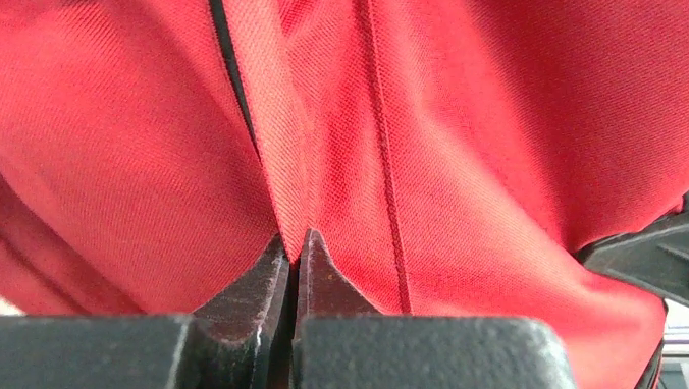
the point at column 571, row 9 depth from viewpoint ... 163mm
dist the point at column 298, row 200 to the point at column 347, row 162 ... 38mm
depth at the point at column 398, row 190 ... 173mm
the point at column 73, row 267 observed depth ... 177mm
Distance (the point at column 73, row 267, the point at column 526, row 221) ... 193mm
distance from camera to the point at column 610, row 121 ... 184mm
the point at column 526, row 221 camera distance ... 194mm
the point at column 298, row 200 distance to camera ... 135mm
